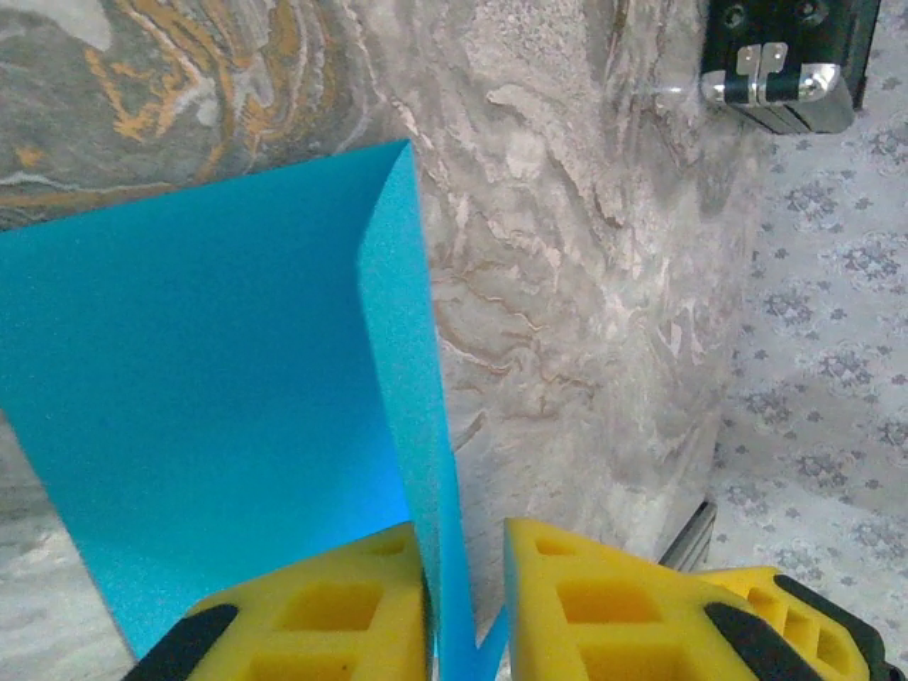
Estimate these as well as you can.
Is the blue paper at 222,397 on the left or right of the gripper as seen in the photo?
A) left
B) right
A)
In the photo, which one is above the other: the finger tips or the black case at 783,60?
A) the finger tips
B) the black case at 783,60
B)
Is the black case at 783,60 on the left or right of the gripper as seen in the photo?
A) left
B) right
B)
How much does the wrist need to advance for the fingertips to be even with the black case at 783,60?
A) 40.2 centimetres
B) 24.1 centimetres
B)
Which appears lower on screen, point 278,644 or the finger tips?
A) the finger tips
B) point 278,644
B)
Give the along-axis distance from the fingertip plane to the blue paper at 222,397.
1.6 centimetres
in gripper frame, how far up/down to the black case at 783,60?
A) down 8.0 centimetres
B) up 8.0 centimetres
B)
